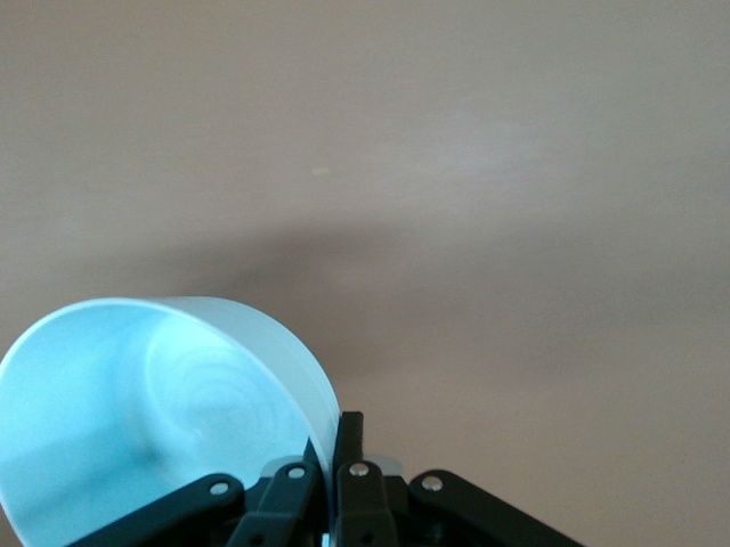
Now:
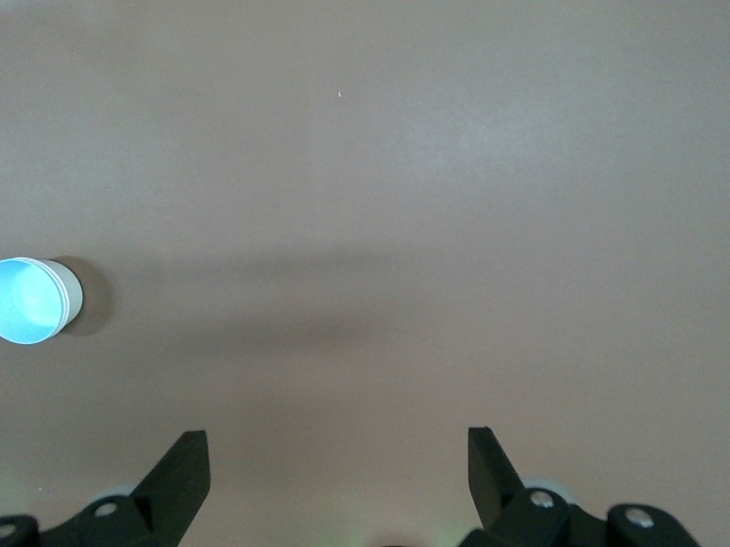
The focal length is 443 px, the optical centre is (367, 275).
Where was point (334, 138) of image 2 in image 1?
[319, 249]
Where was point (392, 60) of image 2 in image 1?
[408, 110]
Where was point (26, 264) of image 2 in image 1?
out of view
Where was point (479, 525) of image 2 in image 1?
on the gripper
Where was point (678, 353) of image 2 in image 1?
out of view
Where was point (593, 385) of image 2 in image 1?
out of view
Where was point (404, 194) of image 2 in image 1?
[447, 331]
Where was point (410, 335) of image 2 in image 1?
out of view
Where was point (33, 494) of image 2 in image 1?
out of view
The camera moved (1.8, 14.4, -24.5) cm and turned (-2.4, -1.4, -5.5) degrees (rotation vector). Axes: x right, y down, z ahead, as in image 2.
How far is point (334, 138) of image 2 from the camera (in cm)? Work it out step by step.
Same point in image 1: (319, 249)
Lens distortion: small
With the camera's turn undone = (319, 249) rotated by (2.4, 1.4, 5.5) degrees = (333, 226)
Disparity in y = 226 - 138 = 88 px
Pixels from centre = 226 - 275 = -49 px
Depth = (focal length * move down - pixels from centre * move ahead) / disparity = (443 * 14.4 - (-49) * (-24.5)) / 88 = (6379.2 - 1200.5) / 88 = 5178.7 / 88 = 58.8 cm
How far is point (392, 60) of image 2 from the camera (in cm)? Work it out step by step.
Same point in image 1: (408, 110)
Lens distortion: small
With the camera's turn undone = (408, 110) rotated by (2.4, 1.4, 5.5) degrees = (437, 93)
Disparity in x = 437 - 392 = 45 px
Pixels from centre = 437 - 367 = 70 px
Depth = (focal length * move right - pixels from centre * move ahead) / disparity = (443 * 1.8 - 70 * (-24.5)) / 45 = (797.4 - (-1715)) / 45 = 2512.4 / 45 = 55.8 cm
